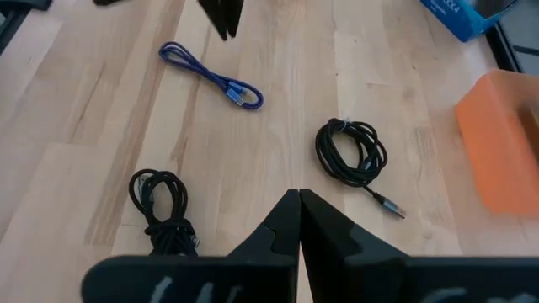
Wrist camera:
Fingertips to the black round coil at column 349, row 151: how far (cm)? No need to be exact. 25 cm.
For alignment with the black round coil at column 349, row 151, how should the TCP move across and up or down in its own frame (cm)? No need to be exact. 9 cm to the right, then 6 cm down.
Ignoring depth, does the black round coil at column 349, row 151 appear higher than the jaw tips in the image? Yes.
